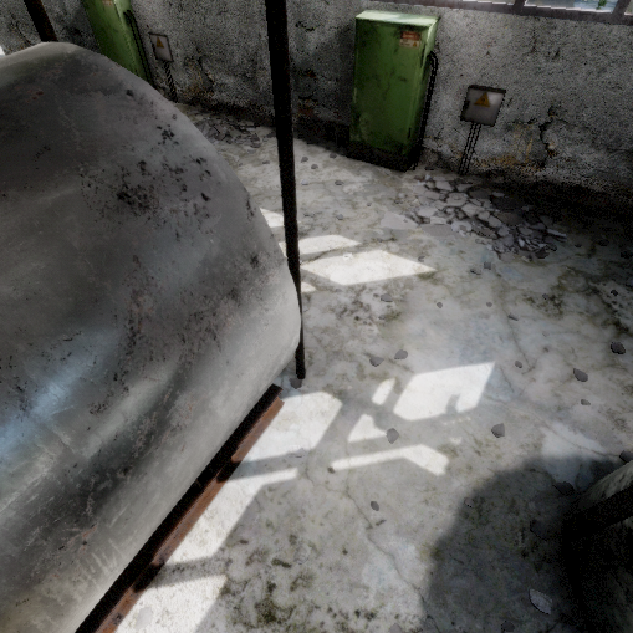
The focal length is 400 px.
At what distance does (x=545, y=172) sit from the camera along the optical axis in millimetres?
7860

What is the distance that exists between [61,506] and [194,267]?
5.01 feet

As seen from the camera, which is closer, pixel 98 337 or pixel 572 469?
pixel 98 337

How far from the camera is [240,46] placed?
939cm

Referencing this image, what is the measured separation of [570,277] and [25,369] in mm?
7224

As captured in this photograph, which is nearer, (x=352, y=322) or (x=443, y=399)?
(x=443, y=399)

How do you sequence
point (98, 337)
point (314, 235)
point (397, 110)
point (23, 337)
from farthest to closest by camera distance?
point (397, 110) > point (314, 235) > point (98, 337) > point (23, 337)

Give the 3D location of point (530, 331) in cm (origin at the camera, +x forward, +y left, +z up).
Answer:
(588, -302, -24)

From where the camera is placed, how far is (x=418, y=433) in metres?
4.83

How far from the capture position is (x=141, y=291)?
225 centimetres

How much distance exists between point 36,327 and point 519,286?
646 cm

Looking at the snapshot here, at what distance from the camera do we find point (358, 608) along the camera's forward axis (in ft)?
11.9

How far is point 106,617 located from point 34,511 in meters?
2.26

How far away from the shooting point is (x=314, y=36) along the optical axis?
843 cm

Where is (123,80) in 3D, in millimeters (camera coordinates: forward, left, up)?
(2618, 1260, 1526)

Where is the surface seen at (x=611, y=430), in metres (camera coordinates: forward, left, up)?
(4.87, -3.46, -1.37)

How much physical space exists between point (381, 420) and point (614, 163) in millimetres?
6134

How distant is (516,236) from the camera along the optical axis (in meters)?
7.26

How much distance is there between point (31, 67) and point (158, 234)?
142 cm

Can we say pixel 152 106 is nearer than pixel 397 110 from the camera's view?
Yes

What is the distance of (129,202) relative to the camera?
2.30 metres

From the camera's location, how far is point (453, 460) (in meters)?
4.61

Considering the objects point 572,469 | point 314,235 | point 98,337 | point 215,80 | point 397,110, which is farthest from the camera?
point 215,80
